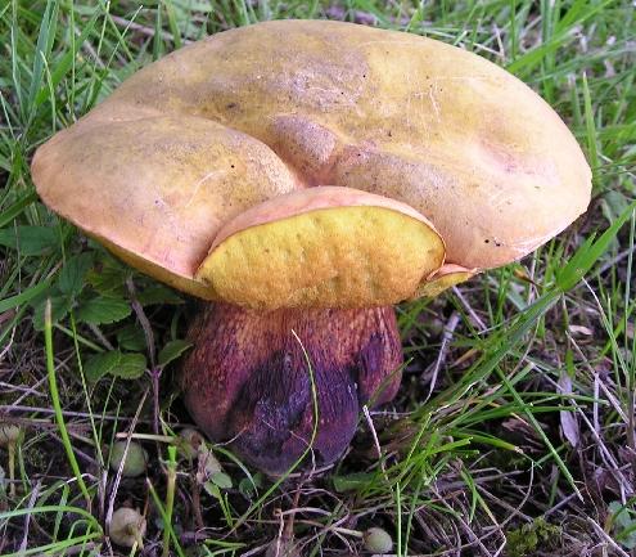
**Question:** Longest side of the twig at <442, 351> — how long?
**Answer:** 29 millimetres

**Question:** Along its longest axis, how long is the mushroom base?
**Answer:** 55 millimetres

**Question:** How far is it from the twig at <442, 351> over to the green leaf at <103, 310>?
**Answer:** 99 millimetres

